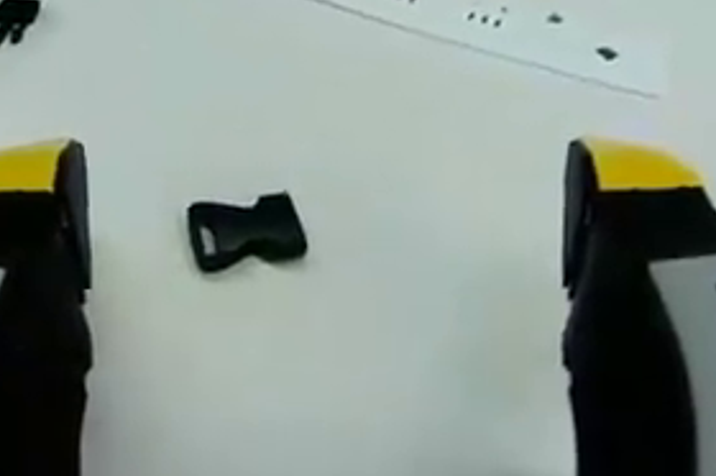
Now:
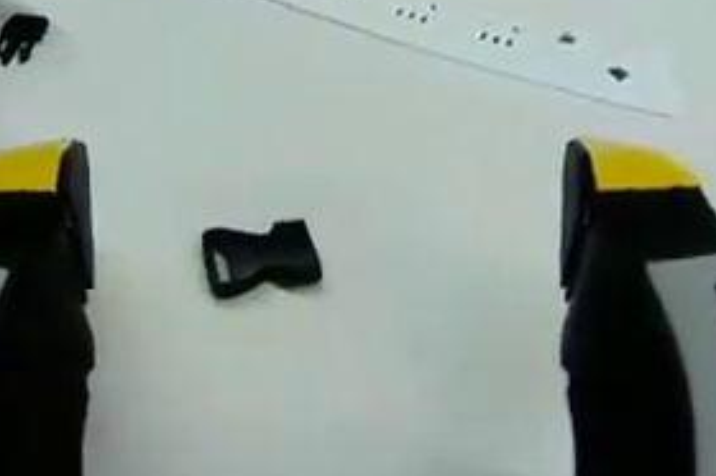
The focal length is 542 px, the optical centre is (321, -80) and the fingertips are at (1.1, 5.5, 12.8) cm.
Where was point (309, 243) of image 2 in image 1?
[294, 216]
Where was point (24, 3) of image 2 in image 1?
out of view
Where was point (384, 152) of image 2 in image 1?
[371, 129]
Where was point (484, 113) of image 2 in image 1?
[472, 92]
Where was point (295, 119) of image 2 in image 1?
[282, 96]
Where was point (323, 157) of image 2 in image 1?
[311, 135]
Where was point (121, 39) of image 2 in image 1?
[111, 21]
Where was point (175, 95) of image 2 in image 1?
[164, 75]
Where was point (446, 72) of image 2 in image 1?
[434, 52]
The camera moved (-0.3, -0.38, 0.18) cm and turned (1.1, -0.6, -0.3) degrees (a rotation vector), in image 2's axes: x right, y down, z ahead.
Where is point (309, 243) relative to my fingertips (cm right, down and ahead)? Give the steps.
Match in image 1: (294, 216)
Lens distortion: too large to triangulate
Depth: about 12.4 cm
Right of the camera: about -0.3 cm
Down from the camera: about 8.5 cm
Offset = (right, down, depth) - fingertips = (-0.3, 8.5, 12.4) - (1.1, 5.5, 12.8) = (-1.4, 3.0, -0.4) cm
Would the fingertips close on that exact spot? no
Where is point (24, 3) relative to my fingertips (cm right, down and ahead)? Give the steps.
Match in image 1: out of view, so can't triangulate
Depth: about 23.8 cm
Right of the camera: about -14.8 cm
Down from the camera: about 4.1 cm
Offset = (right, down, depth) - fingertips = (-14.8, 4.1, 23.8) - (1.1, 5.5, 12.8) = (-15.9, -1.4, 11.0) cm
Would the fingertips close on that exact spot? no
